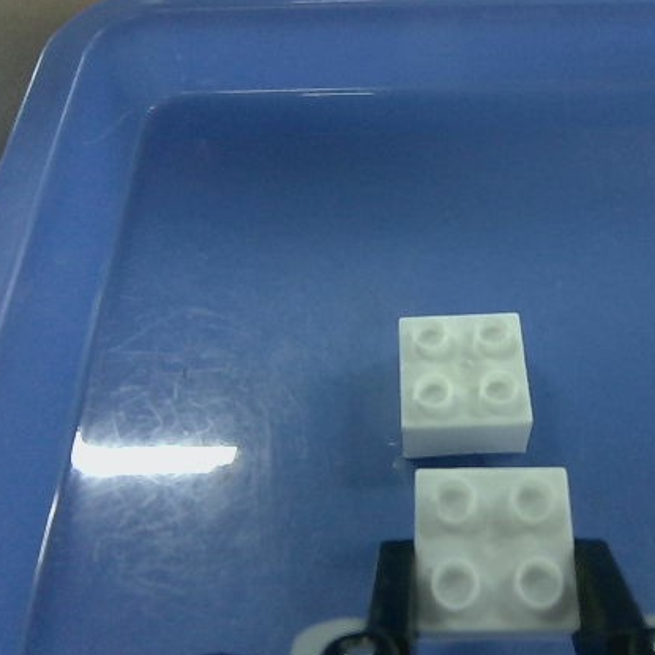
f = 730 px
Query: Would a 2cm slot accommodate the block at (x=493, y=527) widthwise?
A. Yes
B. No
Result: B
